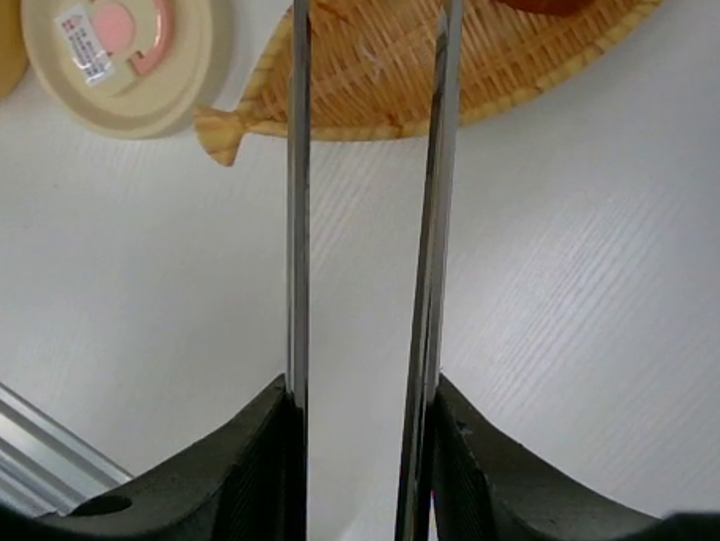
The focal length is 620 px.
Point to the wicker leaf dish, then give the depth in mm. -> (374, 58), 302 millimeters
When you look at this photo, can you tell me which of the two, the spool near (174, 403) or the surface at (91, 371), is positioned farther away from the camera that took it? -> spool not found
